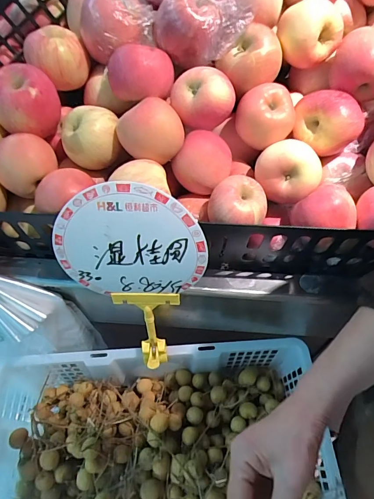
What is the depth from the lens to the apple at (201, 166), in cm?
43.4
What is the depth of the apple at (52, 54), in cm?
44.7
